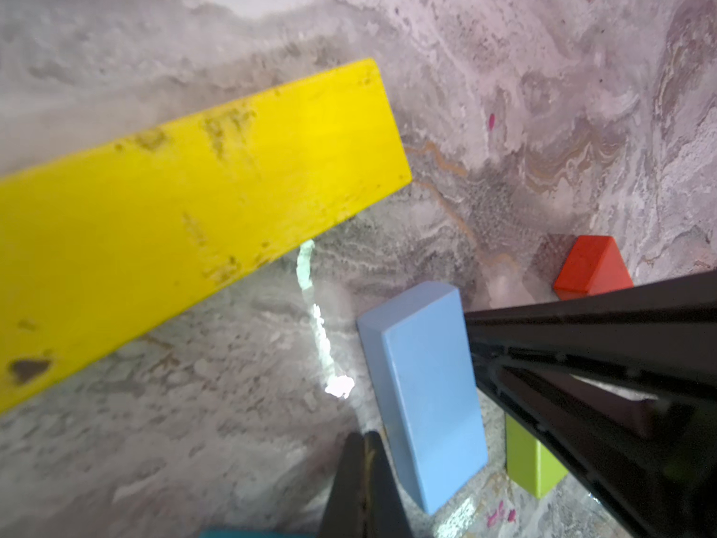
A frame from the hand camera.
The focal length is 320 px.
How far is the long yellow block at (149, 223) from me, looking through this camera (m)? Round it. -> Around 0.05 meters
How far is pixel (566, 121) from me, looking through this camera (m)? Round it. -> Around 0.14 meters
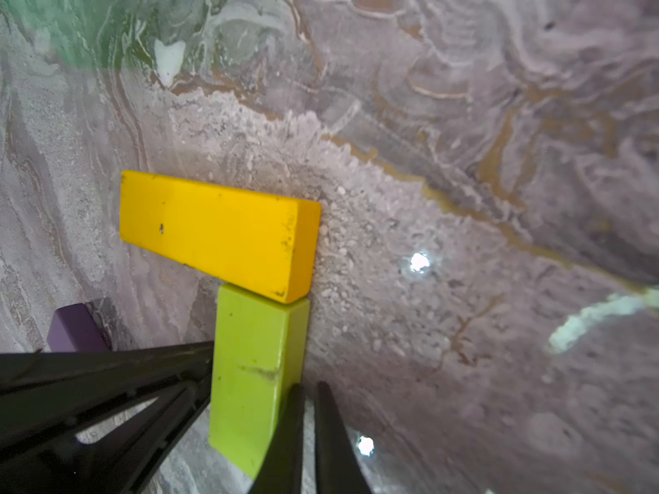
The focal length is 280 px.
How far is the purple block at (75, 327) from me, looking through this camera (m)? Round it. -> Around 0.15 meters
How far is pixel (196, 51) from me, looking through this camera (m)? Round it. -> Around 0.11 meters
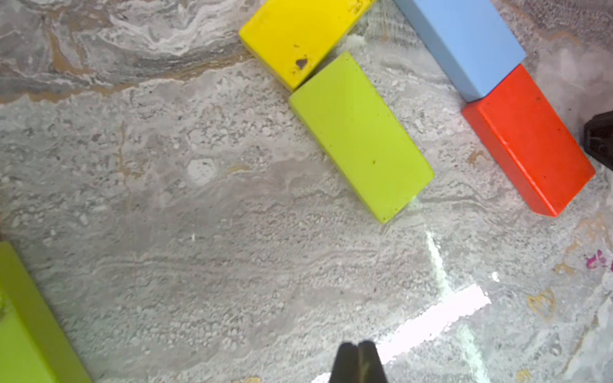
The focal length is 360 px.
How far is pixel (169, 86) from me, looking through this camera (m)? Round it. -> Around 0.15 meters
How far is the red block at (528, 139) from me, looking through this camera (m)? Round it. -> Around 0.14 meters
